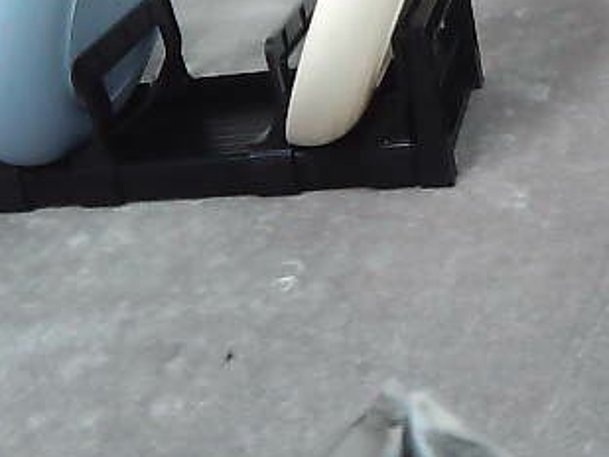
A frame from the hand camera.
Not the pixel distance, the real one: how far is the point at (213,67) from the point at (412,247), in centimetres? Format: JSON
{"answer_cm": 29.3}
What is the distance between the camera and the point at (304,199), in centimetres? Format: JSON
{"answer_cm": 44.4}
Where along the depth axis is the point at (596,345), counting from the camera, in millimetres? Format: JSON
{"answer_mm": 304}
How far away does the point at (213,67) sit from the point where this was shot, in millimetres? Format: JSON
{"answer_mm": 629}
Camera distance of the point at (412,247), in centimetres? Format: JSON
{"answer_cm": 38.5}
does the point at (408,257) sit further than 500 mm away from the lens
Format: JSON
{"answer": false}
